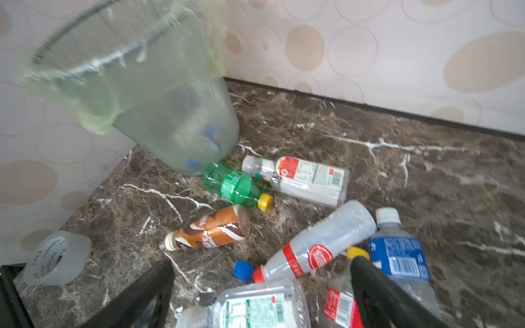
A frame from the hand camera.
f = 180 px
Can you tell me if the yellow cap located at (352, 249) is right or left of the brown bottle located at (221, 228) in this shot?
right

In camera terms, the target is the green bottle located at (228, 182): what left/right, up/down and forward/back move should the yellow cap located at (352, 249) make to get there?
left 19.8cm, then up 8.5cm, then forward 7.9cm

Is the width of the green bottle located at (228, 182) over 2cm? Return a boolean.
true

